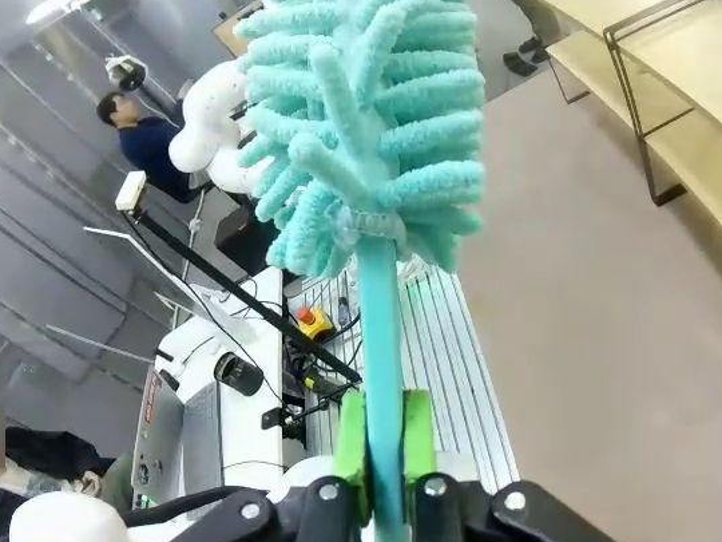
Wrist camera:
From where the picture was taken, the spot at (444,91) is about 0.11 m away.
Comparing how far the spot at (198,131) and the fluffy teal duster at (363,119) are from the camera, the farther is the spot at (198,131).
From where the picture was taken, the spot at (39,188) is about 3.49 m away.
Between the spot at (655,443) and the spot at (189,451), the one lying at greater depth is the spot at (189,451).
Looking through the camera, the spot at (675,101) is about 0.66 m away.
